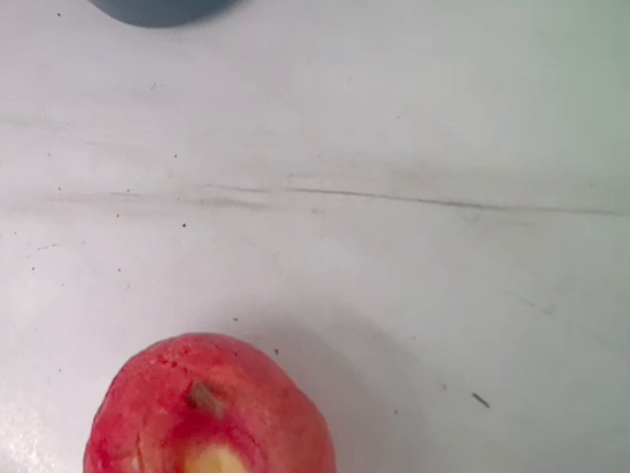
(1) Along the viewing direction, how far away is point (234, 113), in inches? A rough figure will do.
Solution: approx. 8 in
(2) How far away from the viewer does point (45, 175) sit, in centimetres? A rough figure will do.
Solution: approx. 20 cm
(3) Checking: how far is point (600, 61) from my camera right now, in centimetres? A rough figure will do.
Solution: approx. 19 cm
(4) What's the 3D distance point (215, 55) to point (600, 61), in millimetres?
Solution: approx. 110 mm
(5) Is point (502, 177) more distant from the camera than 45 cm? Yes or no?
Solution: no
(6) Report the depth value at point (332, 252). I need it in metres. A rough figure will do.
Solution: approx. 0.18 m
